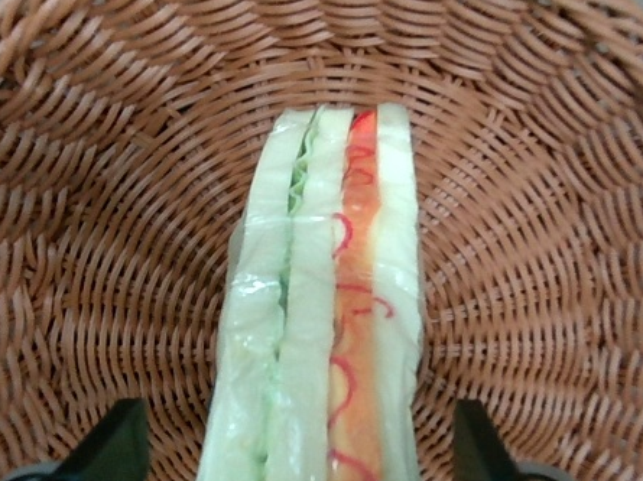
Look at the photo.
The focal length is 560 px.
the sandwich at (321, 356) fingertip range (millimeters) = 40
